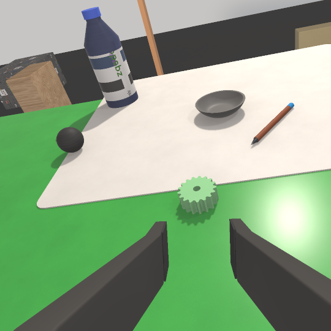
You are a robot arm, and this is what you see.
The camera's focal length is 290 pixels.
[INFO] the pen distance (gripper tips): 29 centimetres
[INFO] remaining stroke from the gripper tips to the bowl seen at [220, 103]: 36 centimetres
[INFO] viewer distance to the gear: 31 centimetres
